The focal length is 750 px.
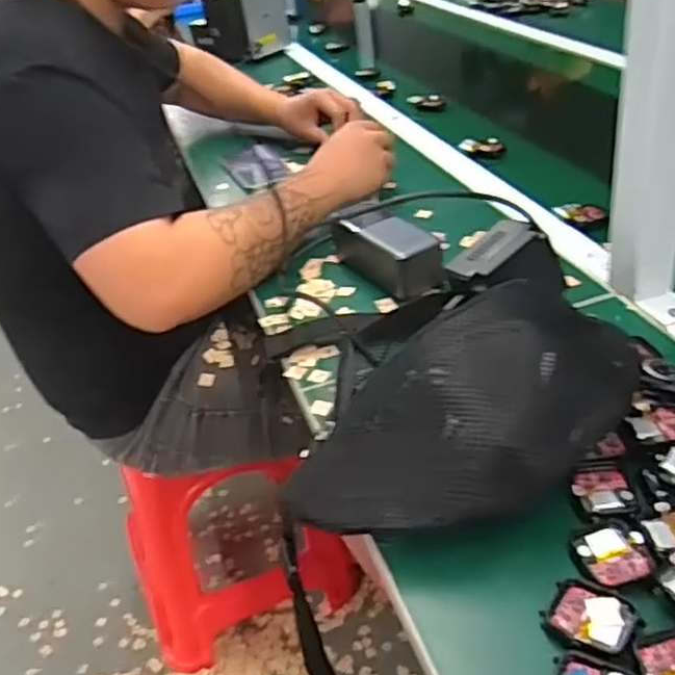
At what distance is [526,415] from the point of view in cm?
48.4

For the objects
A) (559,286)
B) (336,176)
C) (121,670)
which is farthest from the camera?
(121,670)

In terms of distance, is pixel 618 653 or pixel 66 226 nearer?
pixel 618 653

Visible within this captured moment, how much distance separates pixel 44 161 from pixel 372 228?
1.039 ft

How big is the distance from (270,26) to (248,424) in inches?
38.50

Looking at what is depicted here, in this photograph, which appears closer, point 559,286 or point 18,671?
point 559,286

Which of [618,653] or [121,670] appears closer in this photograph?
[618,653]

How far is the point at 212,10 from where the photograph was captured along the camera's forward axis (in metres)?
1.549

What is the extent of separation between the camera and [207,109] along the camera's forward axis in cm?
116.1

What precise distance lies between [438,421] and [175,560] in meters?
0.773

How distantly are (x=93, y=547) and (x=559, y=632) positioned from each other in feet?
4.117

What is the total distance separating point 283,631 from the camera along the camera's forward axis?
1280 mm

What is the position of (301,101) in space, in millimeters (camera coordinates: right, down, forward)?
(-52, -337, 1051)

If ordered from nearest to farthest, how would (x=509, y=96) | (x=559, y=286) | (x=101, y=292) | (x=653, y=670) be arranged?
(x=653, y=670)
(x=559, y=286)
(x=101, y=292)
(x=509, y=96)

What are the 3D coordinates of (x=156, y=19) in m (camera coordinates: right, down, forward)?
(-0.430, -0.757, 1.746)

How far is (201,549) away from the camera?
56.87 inches

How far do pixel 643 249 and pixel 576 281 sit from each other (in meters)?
0.079

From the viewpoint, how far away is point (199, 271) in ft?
2.311

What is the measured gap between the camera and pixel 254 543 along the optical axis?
144.7 centimetres

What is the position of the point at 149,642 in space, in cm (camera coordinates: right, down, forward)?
(-32.1, 51.8, 130.0)

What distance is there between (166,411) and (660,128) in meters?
0.644

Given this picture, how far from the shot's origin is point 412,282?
70.7cm

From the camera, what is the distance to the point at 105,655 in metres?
1.288
